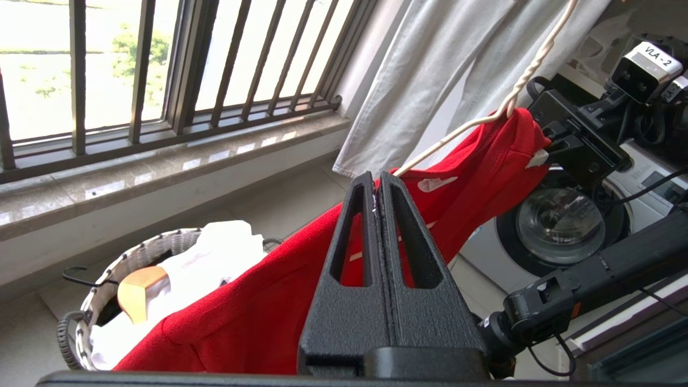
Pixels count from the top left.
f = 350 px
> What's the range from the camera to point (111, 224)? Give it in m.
0.92 m
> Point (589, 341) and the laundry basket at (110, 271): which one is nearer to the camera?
The laundry basket at (110, 271)
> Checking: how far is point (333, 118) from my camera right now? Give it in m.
1.56 m
